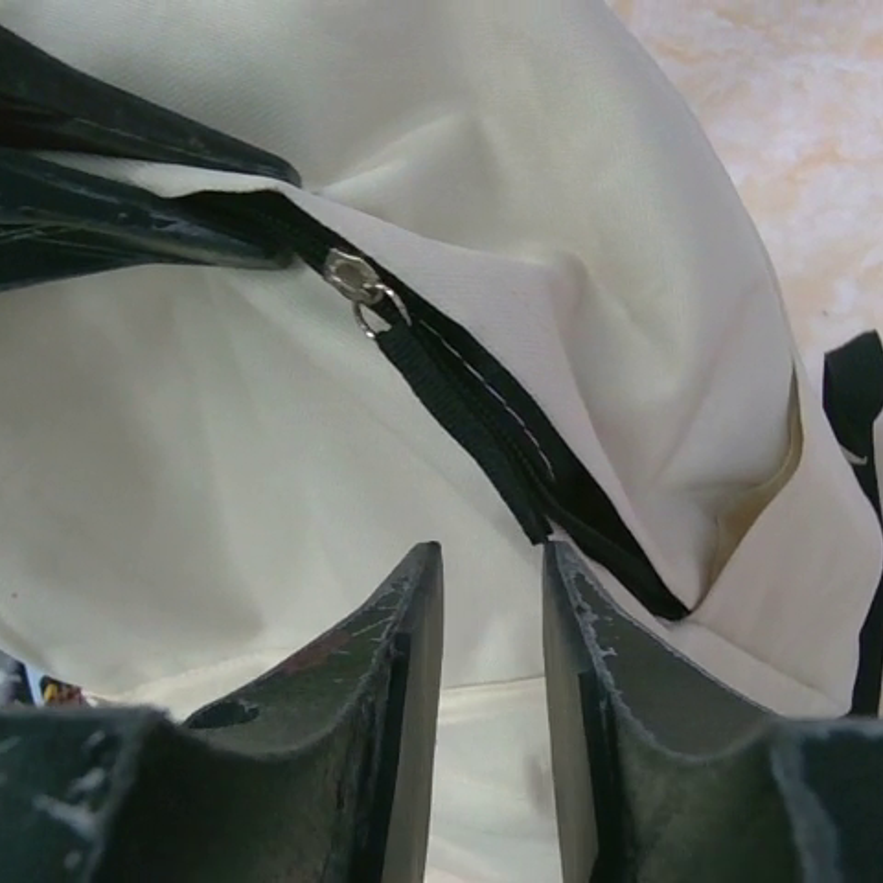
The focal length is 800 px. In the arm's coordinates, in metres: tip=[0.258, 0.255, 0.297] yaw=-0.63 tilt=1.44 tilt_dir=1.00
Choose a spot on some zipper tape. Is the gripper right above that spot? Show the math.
Zipper tape: at (508, 442)
Spot straight below the gripper: (724, 791)
Offset right in the picture ≈ 0.004 m
Offset up in the picture ≈ 0.023 m
Picture right, in the arm's axes = (cos(yaw), sin(yaw)) = (cos(-0.63), sin(-0.63)) = (0.808, -0.589)
Picture up, in the arm's axes = (-sin(yaw), cos(yaw)) = (0.589, 0.808)
Move = offset right × picture right + offset up × picture up = 0.004 × (0.808, -0.589) + 0.023 × (0.589, 0.808) = (0.017, 0.016) m
Target = tip + move = (0.258, 0.255) + (0.017, 0.016) = (0.275, 0.271) m
Distance to move = √(0.017² + 0.016²) = 0.023 m
Lined up (within 0.02 m)? 0.023 ≥ 0.02, so no
